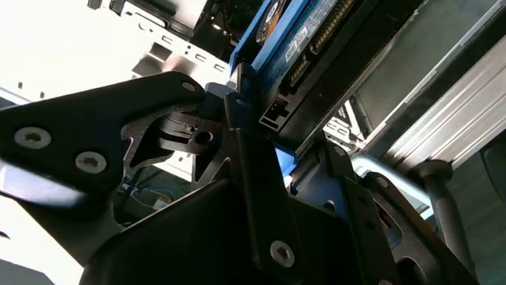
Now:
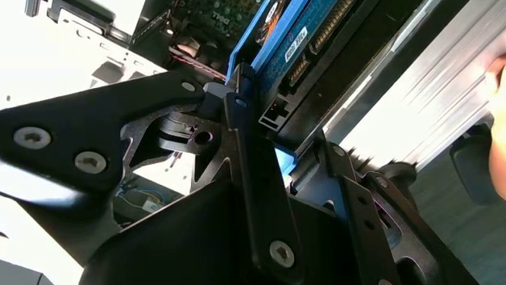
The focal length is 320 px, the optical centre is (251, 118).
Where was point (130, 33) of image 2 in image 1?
[191, 26]
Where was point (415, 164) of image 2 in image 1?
[451, 161]
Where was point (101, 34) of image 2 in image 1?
[164, 27]
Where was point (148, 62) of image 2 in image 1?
[211, 56]
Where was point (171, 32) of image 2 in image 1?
[218, 27]
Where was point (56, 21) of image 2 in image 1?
[119, 13]
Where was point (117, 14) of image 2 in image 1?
[179, 7]
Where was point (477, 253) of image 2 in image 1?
[488, 253]
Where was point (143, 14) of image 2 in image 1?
[205, 7]
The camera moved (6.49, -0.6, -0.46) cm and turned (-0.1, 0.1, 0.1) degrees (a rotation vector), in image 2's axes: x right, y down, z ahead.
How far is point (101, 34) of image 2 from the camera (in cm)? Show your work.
Match in image 1: (164, 27)
Lens distortion: small
Corrected for the turn = (164, 27) rotated by (0.1, -0.1, -0.1) degrees = (163, 27)
Shift in x = 163 − 101 = 62 px
Pixels from centre = 163 − 251 = -88 px
Depth = (focal length × move right − pixels from centre × move ahead) / shift = (320 × 6.49 − (-88) × (-0.46)) / 62 = (2076.8 − 40.48) / 62 = 2036.32 / 62 = 32.8 cm
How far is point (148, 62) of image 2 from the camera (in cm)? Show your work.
Match in image 1: (211, 56)
Lens distortion: small
Corrected for the turn = (211, 56) rotated by (0.1, -0.1, -0.1) degrees = (210, 55)
Shift in x = 210 − 148 = 62 px
Pixels from centre = 210 − 251 = -41 px
Depth = (focal length × move right − pixels from centre × move ahead) / shift = (320 × 6.49 − (-41) × (-0.46)) / 62 = (2076.8 − 18.86) / 62 = 2057.94 / 62 = 33.2 cm
